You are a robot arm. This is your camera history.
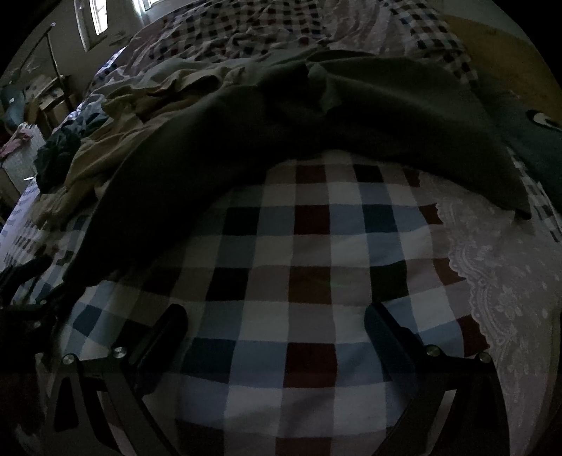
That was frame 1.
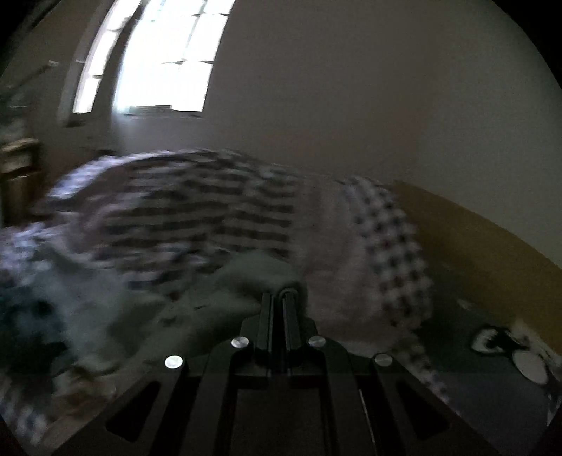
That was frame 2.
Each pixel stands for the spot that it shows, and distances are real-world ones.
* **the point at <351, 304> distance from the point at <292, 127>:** 80 cm
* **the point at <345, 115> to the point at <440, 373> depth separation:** 52 cm
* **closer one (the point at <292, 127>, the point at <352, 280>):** The point at <352, 280>
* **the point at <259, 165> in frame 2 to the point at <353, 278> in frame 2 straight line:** 50 cm
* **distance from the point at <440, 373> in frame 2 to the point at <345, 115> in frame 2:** 111 cm
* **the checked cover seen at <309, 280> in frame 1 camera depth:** 12 cm
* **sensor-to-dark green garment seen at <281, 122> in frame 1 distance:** 16 cm
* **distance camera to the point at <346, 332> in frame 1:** 10 cm
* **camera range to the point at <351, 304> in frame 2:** 49 cm
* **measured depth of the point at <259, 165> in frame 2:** 74 cm
